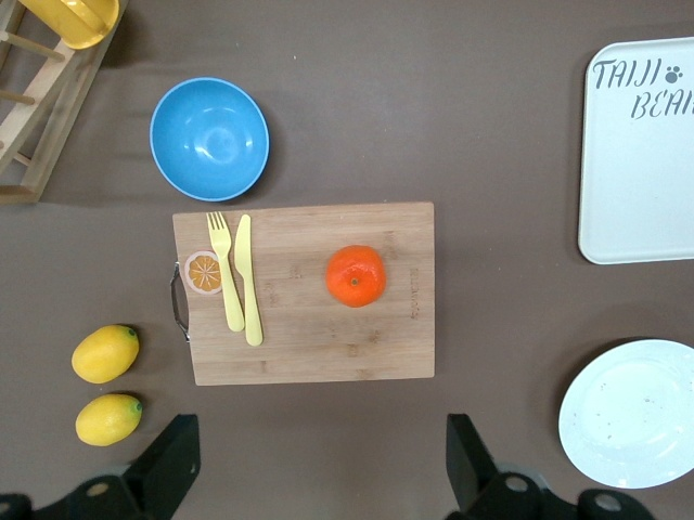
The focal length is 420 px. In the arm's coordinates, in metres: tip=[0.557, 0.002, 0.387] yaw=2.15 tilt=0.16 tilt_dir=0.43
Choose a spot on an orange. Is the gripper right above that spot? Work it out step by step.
Orange: at (355, 275)
Going straight down, the gripper lands at: (348, 241)
Gap right in the image ≈ 0.008 m
Gap up in the image ≈ -0.028 m
Image right, in the arm's axes = (cos(yaw), sin(yaw)) = (cos(2.15), sin(2.15)) = (-0.547, 0.837)
Image up, in the arm's axes = (-sin(yaw), cos(yaw)) = (-0.837, -0.547)
Move = gap right × image right + gap up × image up = 0.008 × (-0.547, 0.837) + (-0.028) × (-0.837, -0.547) = (0.019, 0.022) m
Target = tip + move = (0.557, 0.002) + (0.019, 0.022) = (0.576, 0.024) m
Length of the move = √(0.019² + 0.022²) = 0.029 m
Lined up (within 0.02 m)? 0.029 ≥ 0.02, so no
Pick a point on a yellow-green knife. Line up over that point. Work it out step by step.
Yellow-green knife: at (242, 244)
Going straight down, the gripper lands at: (348, 241)
Gap right in the image ≈ -0.135 m
Gap up in the image ≈ 0.000 m
Image right, in the arm's axes = (cos(yaw), sin(yaw)) = (cos(2.15), sin(2.15)) = (-0.547, 0.837)
Image up, in the arm's axes = (-sin(yaw), cos(yaw)) = (-0.837, -0.547)
Move = gap right × image right + gap up × image up = -0.135 × (-0.547, 0.837) + 0.000 × (-0.837, -0.547) = (0.074, -0.113) m
Target = tip + move = (0.557, 0.002) + (0.074, -0.113) = (0.631, -0.111) m
Length of the move = √(0.074² + (-0.113)²) = 0.135 m
Lined up before the move (within 0.02 m)? 0.135 ≥ 0.02, so no
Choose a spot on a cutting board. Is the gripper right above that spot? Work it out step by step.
Cutting board: at (319, 340)
Going straight down, the gripper lands at: (348, 241)
Gap right in the image ≈ -0.042 m
Gap up in the image ≈ -0.134 m
Image right, in the arm's axes = (cos(yaw), sin(yaw)) = (cos(2.15), sin(2.15)) = (-0.547, 0.837)
Image up, in the arm's axes = (-sin(yaw), cos(yaw)) = (-0.837, -0.547)
Move = gap right × image right + gap up × image up = -0.042 × (-0.547, 0.837) + (-0.134) × (-0.837, -0.547) = (0.135, 0.038) m
Target = tip + move = (0.557, 0.002) + (0.135, 0.038) = (0.692, 0.040) m
Length of the move = √(0.135² + 0.038²) = 0.140 m
Lined up (within 0.02 m)? 0.140 ≥ 0.02, so no
